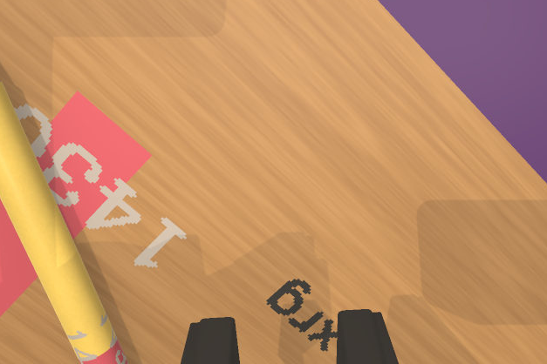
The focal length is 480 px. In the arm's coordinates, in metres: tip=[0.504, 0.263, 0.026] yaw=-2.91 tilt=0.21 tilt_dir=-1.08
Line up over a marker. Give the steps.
Marker: at (26, 196)
Where the gripper would land: (291, 267)
Gap right in the picture ≈ -0.064 m
Gap up in the picture ≈ 0.028 m
Picture right, in the arm's axes = (cos(yaw), sin(yaw)) = (cos(-2.91), sin(-2.91)) = (-0.973, -0.230)
Picture up, in the arm's axes = (-sin(yaw), cos(yaw)) = (0.230, -0.973)
Move = gap right · picture right + gap up · picture up = -0.064 · (-0.973, -0.230) + 0.028 · (0.230, -0.973) = (0.069, -0.013) m
New position = tip + move = (0.504, 0.263) + (0.069, -0.013) = (0.573, 0.250) m
Distance to move = √(0.069² + (-0.013)²) = 0.070 m
Lined up already (within 0.02 m)? 0.070 ≥ 0.02, so no
